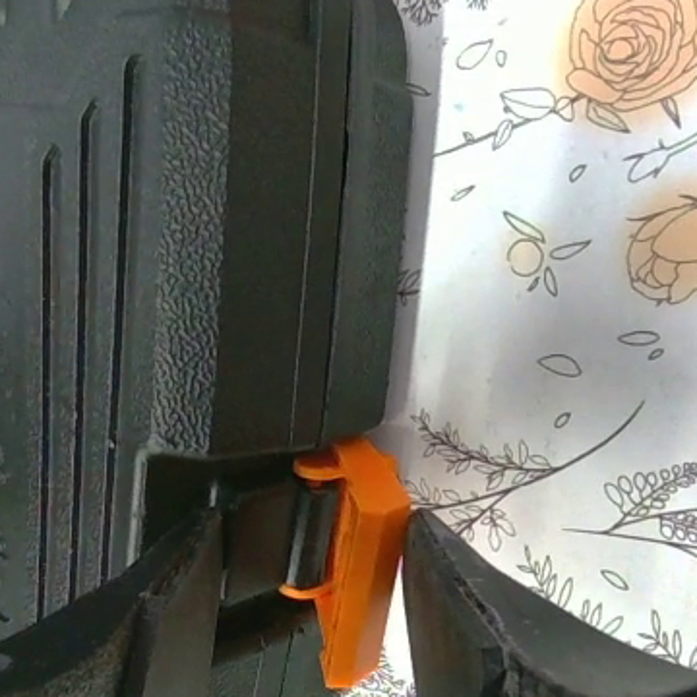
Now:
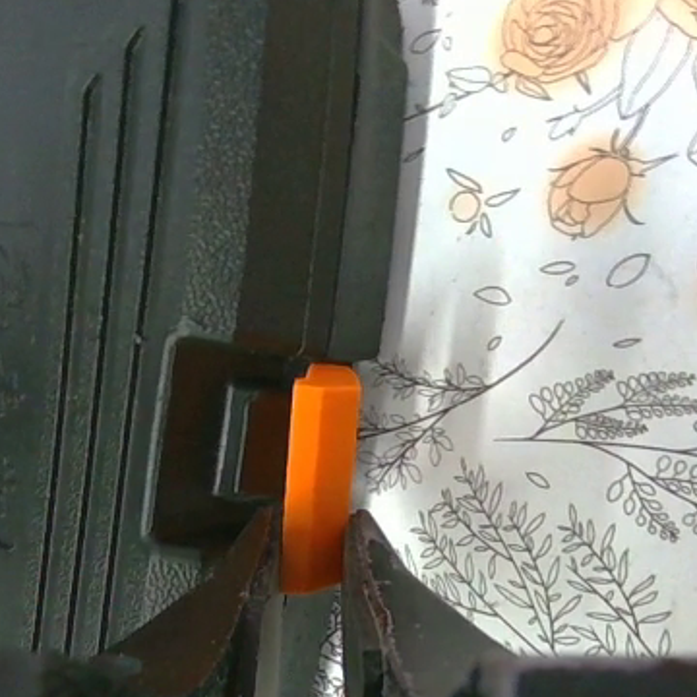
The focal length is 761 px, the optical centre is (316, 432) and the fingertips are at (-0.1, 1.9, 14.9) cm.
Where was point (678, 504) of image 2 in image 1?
out of view
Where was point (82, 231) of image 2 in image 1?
[52, 316]
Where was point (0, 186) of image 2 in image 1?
out of view
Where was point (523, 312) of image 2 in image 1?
[596, 387]
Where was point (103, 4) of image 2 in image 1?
[57, 64]
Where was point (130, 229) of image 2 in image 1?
[97, 326]
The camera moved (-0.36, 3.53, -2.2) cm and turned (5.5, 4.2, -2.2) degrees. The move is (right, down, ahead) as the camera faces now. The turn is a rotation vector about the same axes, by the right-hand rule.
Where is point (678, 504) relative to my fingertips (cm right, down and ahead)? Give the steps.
Match in image 1: out of view, so can't triangulate
Estimated depth ≈ 15.8 cm
Right of the camera = (x - centre x) · depth / focal length = (678 - 316) · 15.8 / 761 = 7.5 cm
Down from the camera = (y - centre y) · depth / focal length = (504 - 432) · 15.8 / 761 = 1.5 cm
Offset = (right, down, depth) - fingertips = (7.5, 1.5, 15.8) - (-0.1, 1.9, 14.9) = (7.6, -0.4, 0.9) cm
Between the fingers? no
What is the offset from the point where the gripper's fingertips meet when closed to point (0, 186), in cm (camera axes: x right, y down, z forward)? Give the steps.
Match in image 1: out of view, so can't triangulate
Estimated depth ≈ 18.0 cm
Right of the camera = (x - centre x) · depth / focal length = (0 - 316) · 18.0 / 761 = -7.5 cm
Down from the camera = (y - centre y) · depth / focal length = (186 - 432) · 18.0 / 761 = -5.8 cm
Offset = (right, down, depth) - fingertips = (-7.5, -5.8, 18.0) - (-0.1, 1.9, 14.9) = (-7.4, -7.7, 3.1) cm
Between the fingers? no
